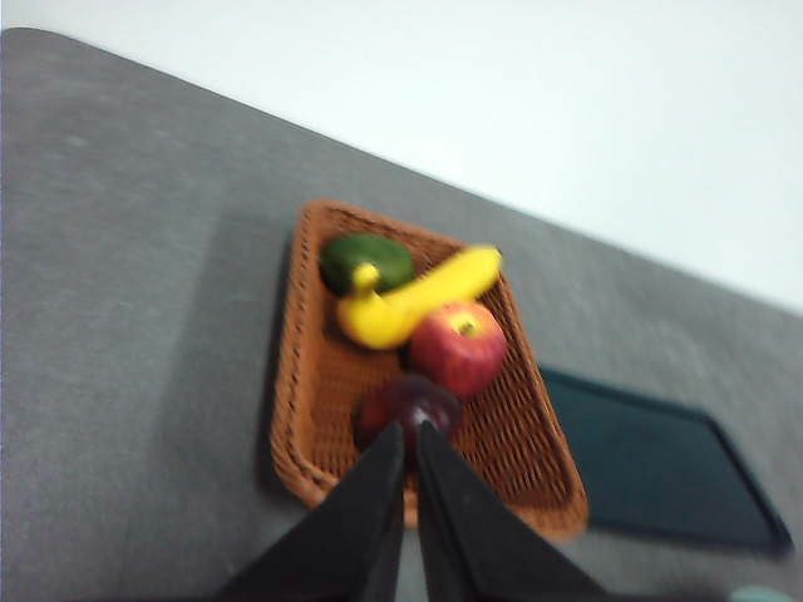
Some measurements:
Give the vector from the gripper fingertips to the plum in inches, in the camera frame with x right, y down, z forward.
[-0.1, 1.4, 8.6]
What translation, in inches, carries the fingertip point onto the brighter red apple? Express it along the camera axes: x right, y down, z forward.
[1.3, 0.1, 10.8]
Position of the yellow banana w.r.t. the fingertips, camera axes x right, y down, z forward, in inches.
[0.0, -1.1, 12.5]
